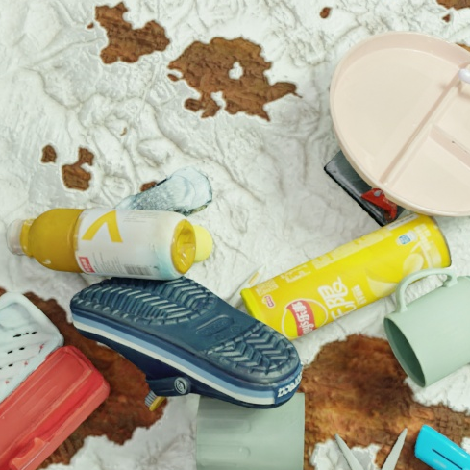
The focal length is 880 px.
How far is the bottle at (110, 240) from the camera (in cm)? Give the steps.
Edge pixels: (6, 235), (212, 249)
Actual span parallel to the image plane: about 20.6 cm
Apparent span = sqrt((212 - 6)^2 + (249 - 235)^2) = 206 px
Depth = focal length * actual span / apparent span = 880 * 20.6 / 206 = 88.0 cm
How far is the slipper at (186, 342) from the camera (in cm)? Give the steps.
Edge pixels: (90, 285), (284, 402)
Actual span parallel to the image plane: about 22.1 cm
Apparent span = sqrt((284 - 90)^2 + (402 - 285)^2) = 227 px
Depth = focal length * actual span / apparent span = 880 * 22.1 / 227 = 85.7 cm
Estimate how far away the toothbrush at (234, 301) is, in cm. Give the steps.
Edge pixels: (260, 270), (147, 408)
Actual span parallel to the image plane: about 18.4 cm
Apparent span = sqrt((260 - 147)^2 + (408 - 270)^2) = 178 px
Depth = focal length * actual span / apparent span = 880 * 18.4 / 178 = 91.0 cm
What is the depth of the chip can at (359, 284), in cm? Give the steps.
Edge pixels: (255, 318), (443, 235)
Actual span parallel to the image plane: about 21.2 cm
Apparent span = sqrt((443 - 255)^2 + (318 - 235)^2) = 206 px
Depth = focal length * actual span / apparent span = 880 * 21.2 / 206 = 90.6 cm
